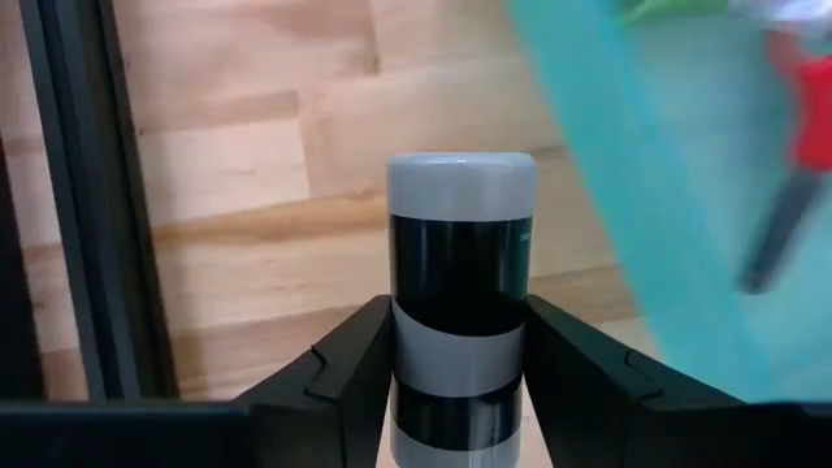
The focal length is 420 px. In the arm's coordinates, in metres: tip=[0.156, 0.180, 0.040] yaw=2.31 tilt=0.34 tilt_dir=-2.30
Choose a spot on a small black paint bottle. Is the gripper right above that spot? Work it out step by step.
Small black paint bottle: at (463, 299)
Going straight down, the gripper lands at: (458, 311)
Offset right in the image ≈ 0.000 m
Offset up in the image ≈ 0.006 m
Image right, in the arm's axes = (cos(yaw), sin(yaw)) = (cos(2.31), sin(2.31)) = (-0.674, 0.739)
Image up, in the arm's axes = (-sin(yaw), cos(yaw)) = (-0.739, -0.674)
Move = offset right × image right + offset up × image up = 0.000 × (-0.674, 0.739) + 0.006 × (-0.739, -0.674) = (-0.004, -0.004) m
New position = tip + move = (0.156, 0.180) + (-0.004, -0.004) = (0.152, 0.176) m
Length of the move = √((-0.004)² + (-0.004)²) = 0.006 m
Lined up (within 0.02 m)? 0.006 < 0.02, so yes
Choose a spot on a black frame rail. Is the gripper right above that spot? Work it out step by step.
Black frame rail: at (78, 195)
Going straight down, the gripper lands at: (458, 311)
Offset right in the image ≈ -0.135 m
Offset up in the image ≈ 0.035 m
Image right, in the arm's axes = (cos(yaw), sin(yaw)) = (cos(2.31), sin(2.31)) = (-0.674, 0.739)
Image up, in the arm's axes = (-sin(yaw), cos(yaw)) = (-0.739, -0.674)
Move = offset right × image right + offset up × image up = -0.135 × (-0.674, 0.739) + 0.035 × (-0.739, -0.674) = (0.065, -0.123) m
New position = tip + move = (0.156, 0.180) + (0.065, -0.123) = (0.221, 0.057) m
Length of the move = √(0.065² + (-0.123)²) = 0.139 m
Lined up (within 0.02 m)? 0.139 ≥ 0.02, so no
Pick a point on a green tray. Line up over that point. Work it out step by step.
Green tray: at (650, 195)
Going straight down, the gripper lands at: (458, 311)
Offset right in the image ≈ 0.078 m
Offset up in the image ≈ 0.035 m
Image right, in the arm's axes = (cos(yaw), sin(yaw)) = (cos(2.31), sin(2.31)) = (-0.674, 0.739)
Image up, in the arm's axes = (-sin(yaw), cos(yaw)) = (-0.739, -0.674)
Move = offset right × image right + offset up × image up = 0.078 × (-0.674, 0.739) + 0.035 × (-0.739, -0.674) = (-0.078, 0.034) m
New position = tip + move = (0.156, 0.180) + (-0.078, 0.034) = (0.078, 0.214) m
Length of the move = √((-0.078)² + 0.034²) = 0.085 m
Lined up to begin with (within 0.02 m)? 0.085 ≥ 0.02, so no
